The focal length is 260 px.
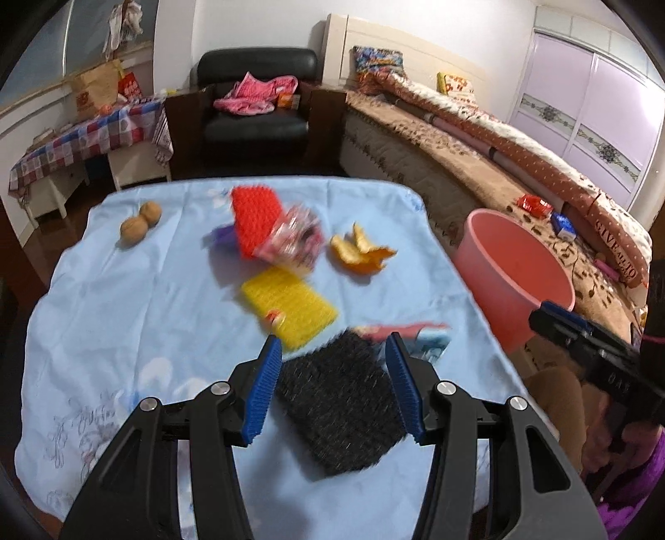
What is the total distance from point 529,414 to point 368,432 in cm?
11.6

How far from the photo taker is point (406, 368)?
0.089 m

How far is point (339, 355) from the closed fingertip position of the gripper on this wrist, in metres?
0.060

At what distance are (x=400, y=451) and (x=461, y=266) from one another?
10.21 inches

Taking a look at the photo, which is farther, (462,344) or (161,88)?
(161,88)

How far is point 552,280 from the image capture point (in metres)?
0.327

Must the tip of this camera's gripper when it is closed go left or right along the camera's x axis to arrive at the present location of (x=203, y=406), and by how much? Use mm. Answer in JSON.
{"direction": "left", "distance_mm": 39}

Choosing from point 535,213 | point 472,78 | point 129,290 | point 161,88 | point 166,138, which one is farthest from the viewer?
point 472,78

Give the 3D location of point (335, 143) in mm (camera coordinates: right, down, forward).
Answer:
(10, -703, 1248)

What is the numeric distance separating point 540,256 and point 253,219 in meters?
0.473

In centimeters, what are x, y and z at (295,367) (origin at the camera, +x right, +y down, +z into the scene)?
(-2.8, 6.8, 17.6)

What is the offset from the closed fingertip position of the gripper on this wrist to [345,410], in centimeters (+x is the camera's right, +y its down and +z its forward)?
(0.8, 5.7, 2.5)

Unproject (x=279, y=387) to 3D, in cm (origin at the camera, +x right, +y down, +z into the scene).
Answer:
(-3.8, 8.0, 16.4)

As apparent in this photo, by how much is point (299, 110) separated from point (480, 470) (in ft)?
5.356

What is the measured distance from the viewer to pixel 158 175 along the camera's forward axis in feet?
3.596

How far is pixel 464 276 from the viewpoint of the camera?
321 millimetres

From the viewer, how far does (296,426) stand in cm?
14.9

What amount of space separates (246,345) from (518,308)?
29.9 cm

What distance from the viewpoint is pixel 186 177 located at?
112.2 centimetres

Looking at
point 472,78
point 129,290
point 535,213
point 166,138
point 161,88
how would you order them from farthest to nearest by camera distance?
point 472,78, point 161,88, point 166,138, point 535,213, point 129,290

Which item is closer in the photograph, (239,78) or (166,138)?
(166,138)

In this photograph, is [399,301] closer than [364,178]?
Yes

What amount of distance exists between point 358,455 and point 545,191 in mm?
814

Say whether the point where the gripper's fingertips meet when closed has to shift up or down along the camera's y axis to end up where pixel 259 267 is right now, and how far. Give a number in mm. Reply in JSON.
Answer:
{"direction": "up", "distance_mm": 42}

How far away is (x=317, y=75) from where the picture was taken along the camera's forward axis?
136.7 centimetres

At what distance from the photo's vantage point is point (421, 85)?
122.9 centimetres

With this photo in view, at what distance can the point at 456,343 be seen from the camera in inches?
8.82
